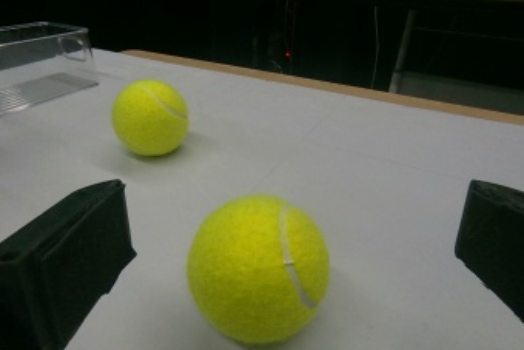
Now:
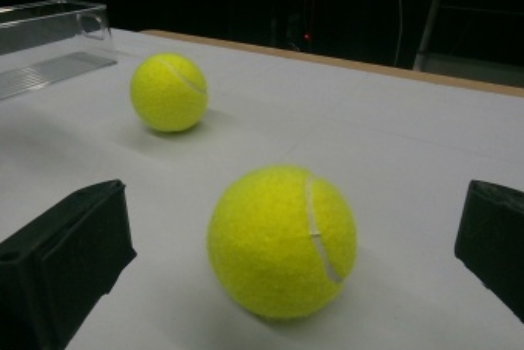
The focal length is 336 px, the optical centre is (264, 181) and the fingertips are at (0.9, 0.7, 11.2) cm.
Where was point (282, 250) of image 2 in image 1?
[258, 279]
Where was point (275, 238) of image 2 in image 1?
[250, 267]
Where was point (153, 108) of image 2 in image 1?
[134, 134]
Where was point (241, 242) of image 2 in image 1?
[219, 272]
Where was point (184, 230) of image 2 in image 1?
[165, 256]
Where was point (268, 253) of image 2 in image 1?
[244, 282]
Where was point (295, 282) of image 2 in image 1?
[270, 310]
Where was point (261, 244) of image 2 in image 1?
[237, 273]
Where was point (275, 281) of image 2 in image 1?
[251, 309]
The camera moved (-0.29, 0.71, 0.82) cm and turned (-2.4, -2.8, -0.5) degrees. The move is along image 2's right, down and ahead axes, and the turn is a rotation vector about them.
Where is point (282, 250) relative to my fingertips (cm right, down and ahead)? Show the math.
Same point in image 1: (258, 279)
Lens distortion: small
With the camera's turn undone = (258, 279) rotated by (2.4, 2.8, 0.5) degrees = (274, 264)
Disparity in y = 264 - 250 = 14 px
Pixels from centre = 264 - 181 = 83 px
Depth = (focal length · move down - pixels from centre · move ahead) / disparity = (336 · 0.71 - 83 · 0.82) / 14 = (238.56 - 68.06) / 14 = 170.5 / 14 = 12.2 cm
Right of the camera = (x - centre x) · depth / focal length = (282 - 264) · 12.2 / 336 = 0.7 cm
Down from the camera = (y - centre y) · depth / focal length = (250 - 181) · 12.2 / 336 = 2.5 cm
Offset = (right, down, depth) - fingertips = (0.7, 2.5, 12.2) - (0.9, 0.7, 11.2) = (-0.2, 1.8, 1.0) cm
Between the fingers? no
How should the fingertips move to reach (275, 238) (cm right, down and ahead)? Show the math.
Same point in image 1: (250, 267)
Lens distortion: small
With the camera's turn undone = (250, 267) rotated by (2.4, 2.8, 0.5) degrees = (266, 252)
Disparity in y = 252 - 238 = 14 px
Pixels from centre = 252 - 181 = 71 px
Depth = (focal length · move down - pixels from centre · move ahead) / disparity = (336 · 0.71 - 71 · 0.82) / 14 = (238.56 - 58.22) / 14 = 180.34 / 14 = 12.9 cm
Right of the camera = (x - centre x) · depth / focal length = (275 - 264) · 12.9 / 336 = 0.4 cm
Down from the camera = (y - centre y) · depth / focal length = (238 - 181) · 12.9 / 336 = 2.2 cm
Offset = (right, down, depth) - fingertips = (0.4, 2.2, 12.9) - (0.9, 0.7, 11.2) = (-0.5, 1.5, 1.7) cm
Between the fingers? no
